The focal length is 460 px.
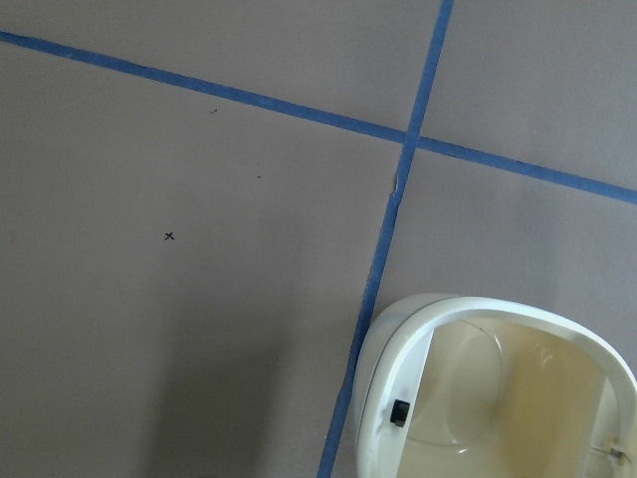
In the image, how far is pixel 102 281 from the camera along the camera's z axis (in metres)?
0.368

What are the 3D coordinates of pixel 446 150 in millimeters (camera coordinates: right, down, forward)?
(102, -70, 372)

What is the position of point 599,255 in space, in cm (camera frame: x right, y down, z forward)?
(22.3, 1.4, 36.6)

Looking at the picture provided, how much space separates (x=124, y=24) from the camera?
382 millimetres

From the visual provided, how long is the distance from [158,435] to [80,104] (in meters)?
0.275

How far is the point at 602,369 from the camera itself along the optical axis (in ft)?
0.766

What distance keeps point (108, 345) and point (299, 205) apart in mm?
187

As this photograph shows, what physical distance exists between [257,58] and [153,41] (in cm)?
8.7

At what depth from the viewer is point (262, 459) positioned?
1.173ft

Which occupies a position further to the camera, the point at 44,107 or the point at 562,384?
the point at 44,107

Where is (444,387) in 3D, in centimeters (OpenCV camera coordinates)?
(9.6, 11.6, 35.6)

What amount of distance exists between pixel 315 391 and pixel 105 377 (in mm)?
166

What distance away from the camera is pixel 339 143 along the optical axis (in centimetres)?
37.3

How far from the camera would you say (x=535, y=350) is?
33.6cm

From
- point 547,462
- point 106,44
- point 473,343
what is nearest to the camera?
point 547,462

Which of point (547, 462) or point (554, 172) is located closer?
point (547, 462)

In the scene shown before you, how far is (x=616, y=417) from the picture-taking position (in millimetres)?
231

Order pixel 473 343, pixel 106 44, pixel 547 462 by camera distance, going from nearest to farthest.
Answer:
pixel 547 462
pixel 473 343
pixel 106 44

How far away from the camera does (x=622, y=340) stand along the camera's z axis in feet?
1.185

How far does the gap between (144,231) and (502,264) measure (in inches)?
11.29

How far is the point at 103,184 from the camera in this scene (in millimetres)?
373

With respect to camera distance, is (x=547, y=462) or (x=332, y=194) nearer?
(x=547, y=462)

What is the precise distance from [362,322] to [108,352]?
202 millimetres
